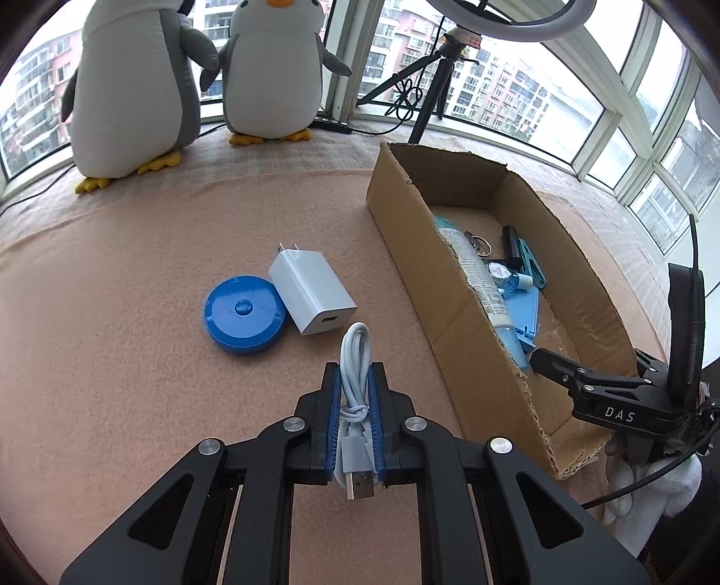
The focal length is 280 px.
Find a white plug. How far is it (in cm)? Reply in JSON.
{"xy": [318, 303], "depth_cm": 14.0}
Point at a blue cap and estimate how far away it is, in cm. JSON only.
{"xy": [246, 311], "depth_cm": 14.7}
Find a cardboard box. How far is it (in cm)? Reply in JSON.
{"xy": [473, 191], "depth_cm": 26.3}
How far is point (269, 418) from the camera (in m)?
0.130
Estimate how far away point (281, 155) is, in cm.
27.2
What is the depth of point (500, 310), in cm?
15.8
